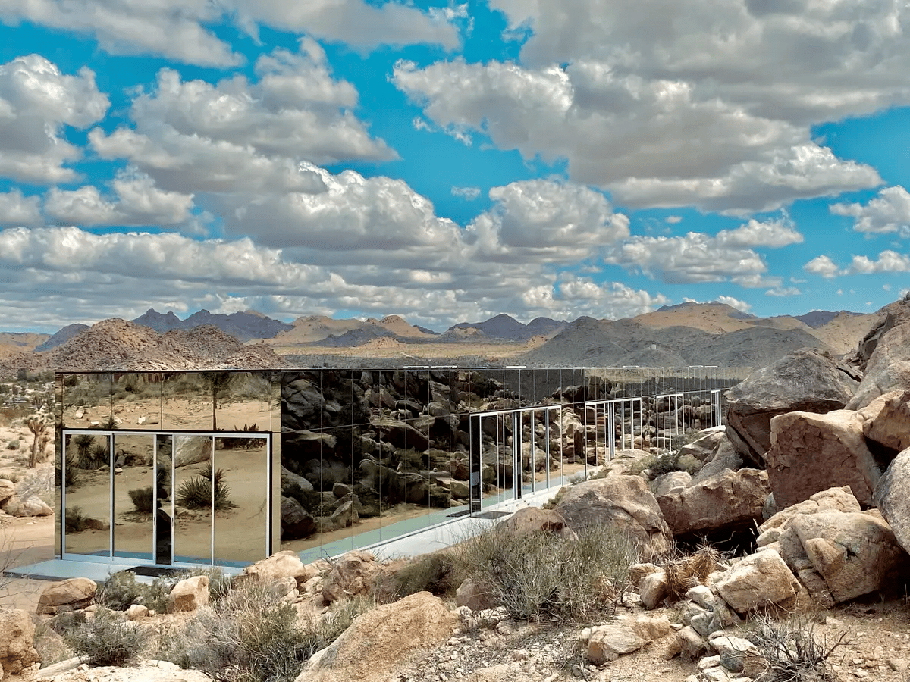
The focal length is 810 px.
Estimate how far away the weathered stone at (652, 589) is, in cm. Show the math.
Edge pixels: (652, 572), (652, 609)
Real span ≈ 31.7 cm
Span in the image = 609 − 572 = 37 px
Depth = focal length × real span ÷ span in the image = 810 × 31.7 ÷ 37 = 694.0 cm
